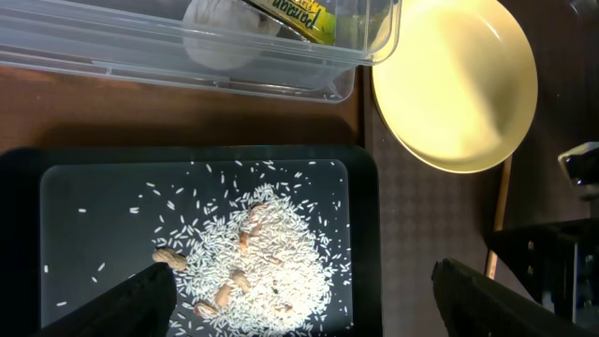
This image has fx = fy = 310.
### How far to the left or right of where the gripper is pointing is the black tray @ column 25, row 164? [meters] Answer in a sentence.
In the left-right direction, the black tray is displaced from the claw by 0.191m left.

### how much further does the gripper need to advance to be level with the black tray
[meters] Answer in a sentence.
Only counting the approach direction, the black tray is forward of the fingertip plane by 0.118m.

